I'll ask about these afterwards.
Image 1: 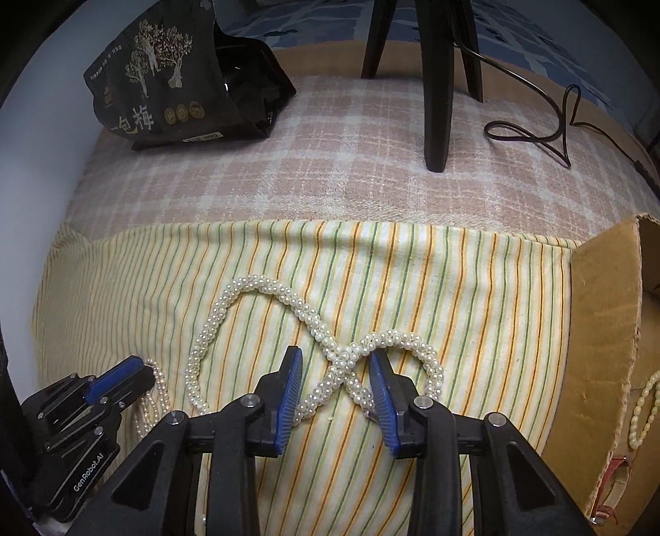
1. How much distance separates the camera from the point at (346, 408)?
Approximately 115 mm.
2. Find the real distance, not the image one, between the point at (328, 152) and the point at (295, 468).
Approximately 194 mm.
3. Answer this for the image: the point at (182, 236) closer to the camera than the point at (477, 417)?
No.
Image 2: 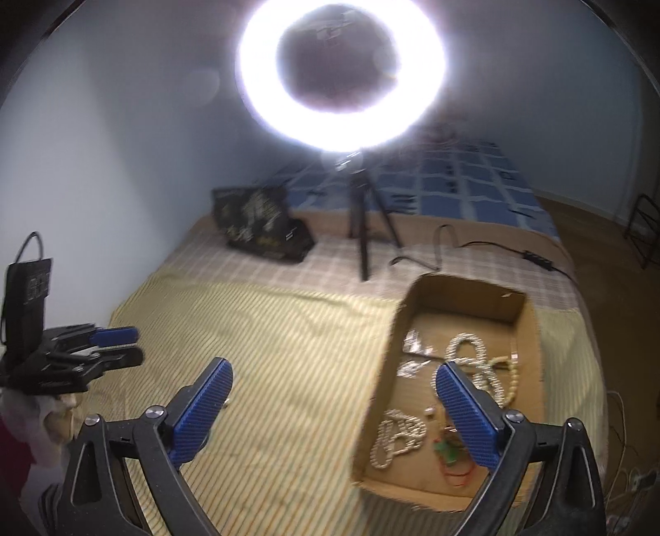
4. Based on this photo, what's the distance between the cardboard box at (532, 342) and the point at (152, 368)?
Approximately 571 mm.
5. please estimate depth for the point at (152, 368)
Approximately 348 mm.
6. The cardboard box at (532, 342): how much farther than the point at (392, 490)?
Approximately 43 mm.
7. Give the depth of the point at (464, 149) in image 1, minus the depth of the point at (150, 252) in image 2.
-418 mm.
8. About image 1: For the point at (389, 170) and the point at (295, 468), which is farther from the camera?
The point at (389, 170).
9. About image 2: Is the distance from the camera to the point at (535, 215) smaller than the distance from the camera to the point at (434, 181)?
Yes.
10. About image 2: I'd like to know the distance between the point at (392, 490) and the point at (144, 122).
Approximately 870 mm.
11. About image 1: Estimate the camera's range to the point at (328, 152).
Approximately 154 mm.
